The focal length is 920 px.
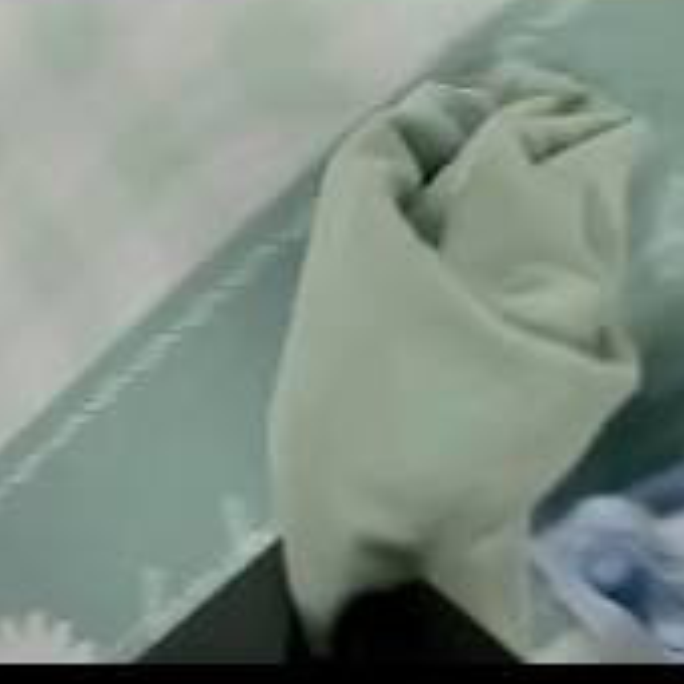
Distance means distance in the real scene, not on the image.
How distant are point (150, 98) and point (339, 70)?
0.105 metres

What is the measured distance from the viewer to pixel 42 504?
535mm

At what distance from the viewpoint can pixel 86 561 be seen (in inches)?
20.85

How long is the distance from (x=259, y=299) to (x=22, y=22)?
203mm

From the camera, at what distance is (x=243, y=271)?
48.2 cm

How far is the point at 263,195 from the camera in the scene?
476mm

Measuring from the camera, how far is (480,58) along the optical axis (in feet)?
1.423

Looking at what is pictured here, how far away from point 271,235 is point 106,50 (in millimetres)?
135

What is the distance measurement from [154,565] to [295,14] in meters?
0.305

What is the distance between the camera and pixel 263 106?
1.548 ft

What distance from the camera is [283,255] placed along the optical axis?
474mm

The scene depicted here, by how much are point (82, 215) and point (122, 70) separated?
8.0 centimetres

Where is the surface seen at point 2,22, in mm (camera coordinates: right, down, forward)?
(-187, -176, 510)

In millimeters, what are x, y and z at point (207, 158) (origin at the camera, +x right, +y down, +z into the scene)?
(-70, -96, 483)

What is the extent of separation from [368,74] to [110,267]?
0.174m

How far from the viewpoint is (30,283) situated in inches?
20.58

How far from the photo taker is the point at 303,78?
0.464 m

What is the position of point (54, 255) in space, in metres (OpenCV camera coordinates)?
(-0.162, -0.049, 0.516)
